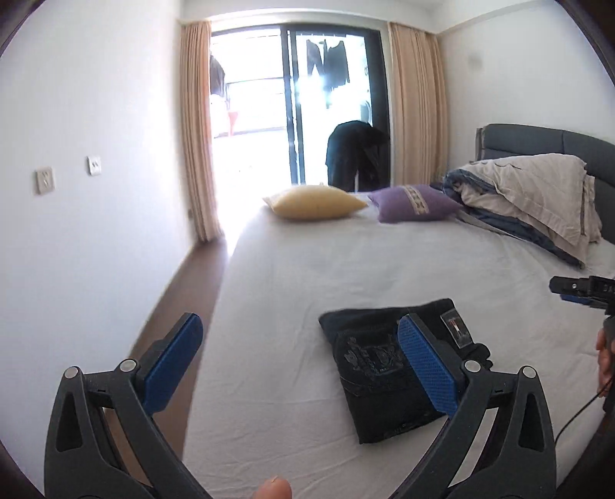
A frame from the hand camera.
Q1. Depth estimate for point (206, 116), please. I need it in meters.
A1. Depth: 1.74 meters.

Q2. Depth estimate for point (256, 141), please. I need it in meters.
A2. Depth: 2.85 meters.

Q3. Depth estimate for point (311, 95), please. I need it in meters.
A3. Depth: 2.31 meters.

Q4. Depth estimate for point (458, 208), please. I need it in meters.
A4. Depth: 0.88 meters.

